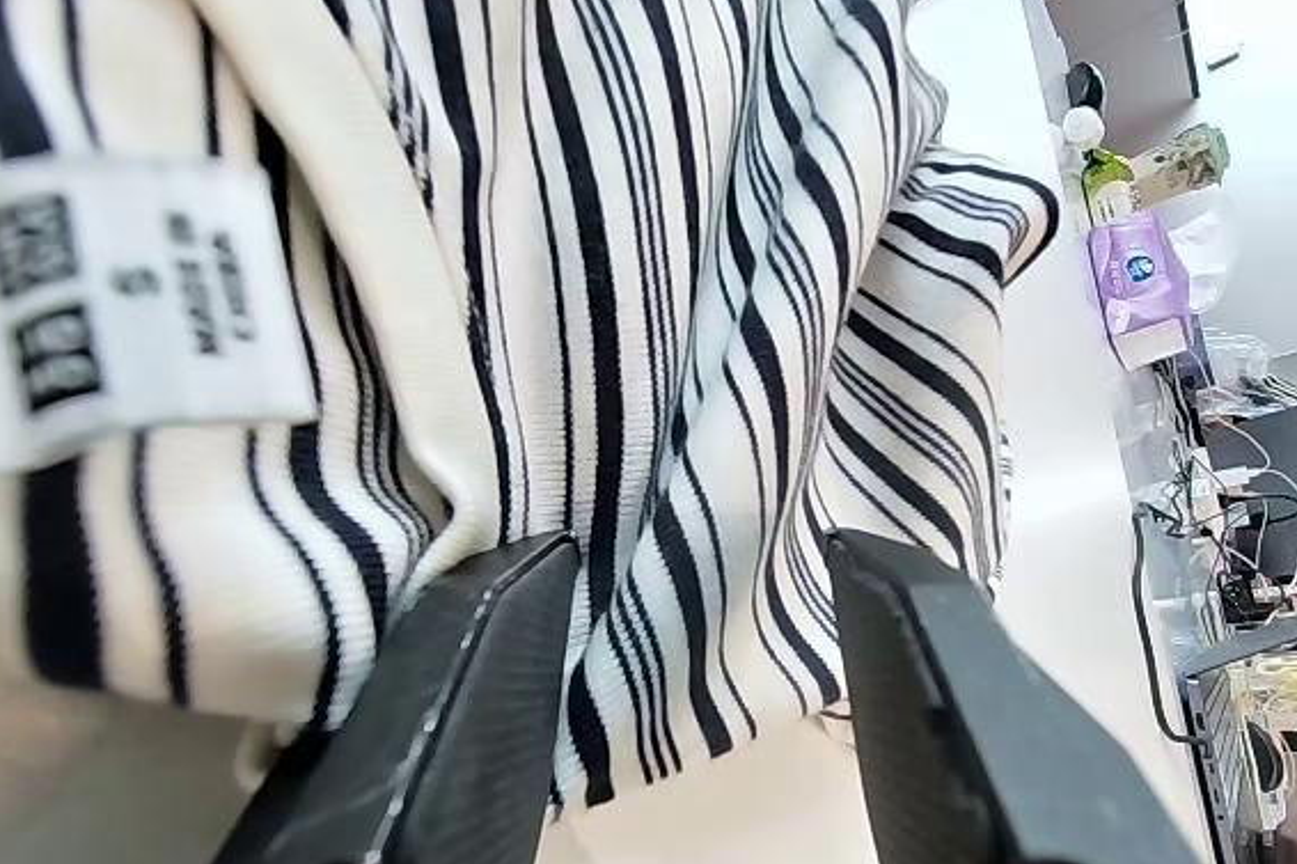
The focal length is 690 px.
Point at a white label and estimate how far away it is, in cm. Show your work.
Location: (92, 305)
Edges: (147, 156), (147, 425)
Apparent size = 425 - 156 = 269 px
Physical size: about 2.3 cm
Distance from the camera = focal length * physical size / apparent size = 690 * 2.3 / 269 = 5.9 cm
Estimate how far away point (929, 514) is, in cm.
15.8
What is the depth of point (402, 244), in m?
0.075
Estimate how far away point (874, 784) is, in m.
0.080
